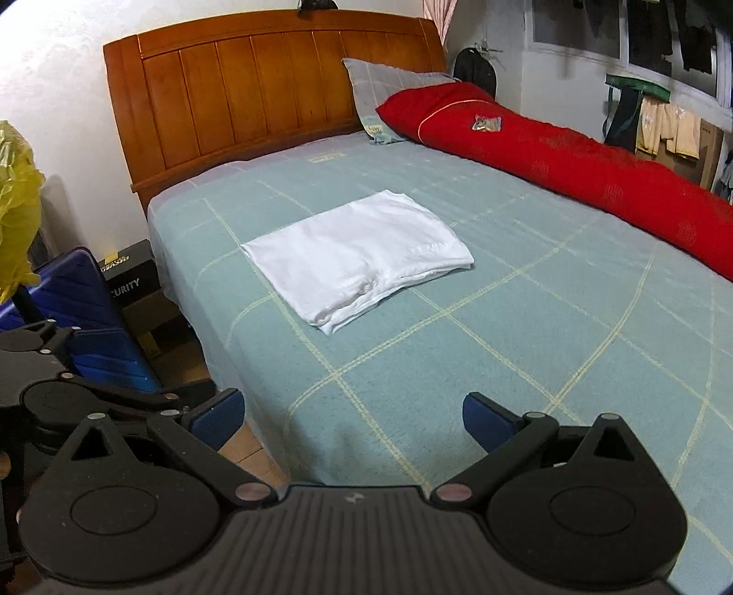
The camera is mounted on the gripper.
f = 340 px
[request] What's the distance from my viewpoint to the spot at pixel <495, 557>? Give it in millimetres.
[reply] Approximately 41mm
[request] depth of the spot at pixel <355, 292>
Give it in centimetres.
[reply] Approximately 41.0cm
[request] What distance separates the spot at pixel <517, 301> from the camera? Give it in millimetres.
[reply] Approximately 386mm
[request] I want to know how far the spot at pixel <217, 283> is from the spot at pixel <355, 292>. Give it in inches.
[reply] Approximately 8.8in
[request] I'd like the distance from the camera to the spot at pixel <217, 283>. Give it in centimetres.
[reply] Approximately 48.5cm
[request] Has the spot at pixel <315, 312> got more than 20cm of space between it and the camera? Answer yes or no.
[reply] Yes
